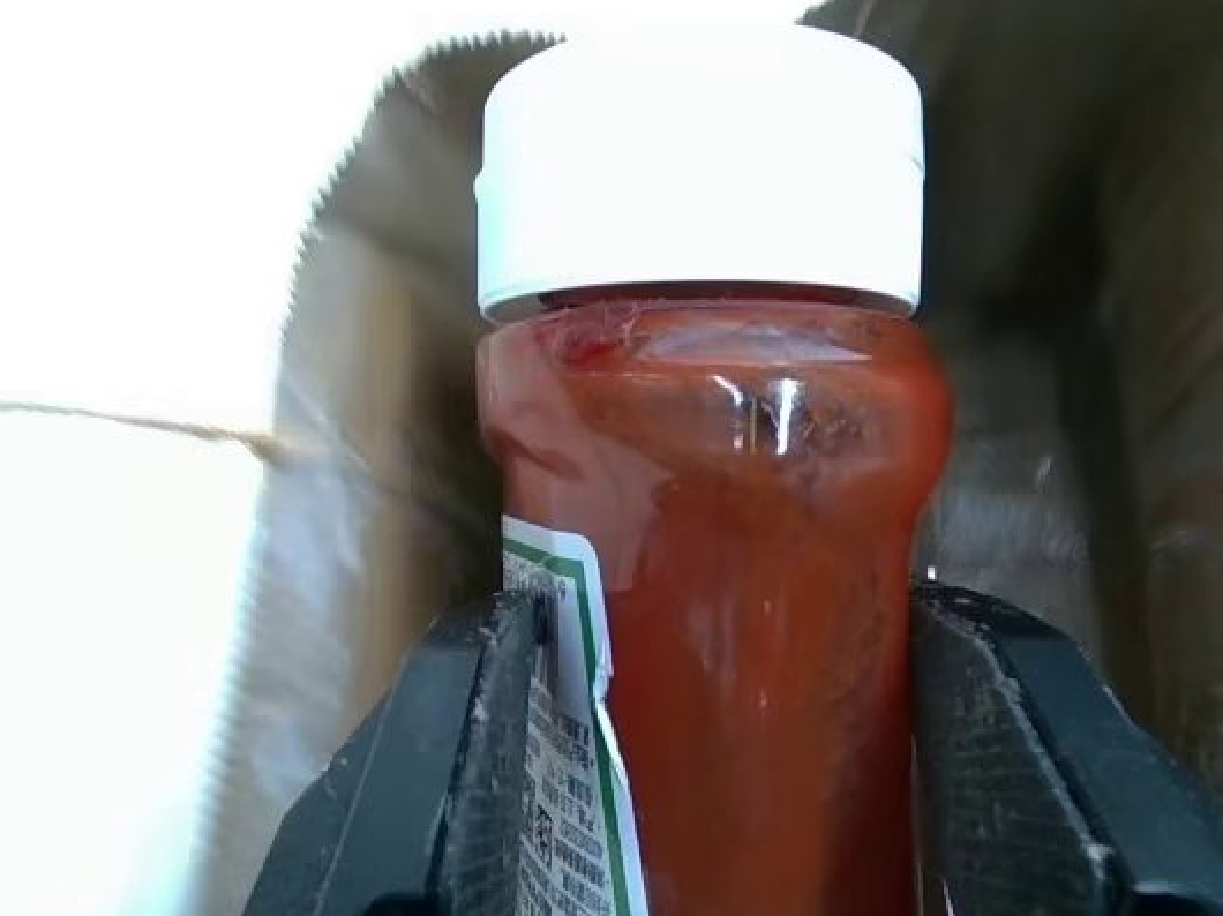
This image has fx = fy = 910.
the white cap width, estimated: 2.2 cm
approx. length of the white cap: 4.5 cm
the bottle depth: 8.1 cm
